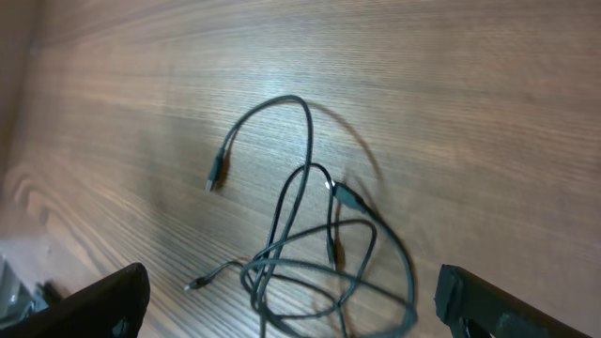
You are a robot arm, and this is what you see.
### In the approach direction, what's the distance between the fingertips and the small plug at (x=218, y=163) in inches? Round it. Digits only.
9

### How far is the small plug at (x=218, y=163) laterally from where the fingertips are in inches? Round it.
left 3

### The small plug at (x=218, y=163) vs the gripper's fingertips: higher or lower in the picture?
higher

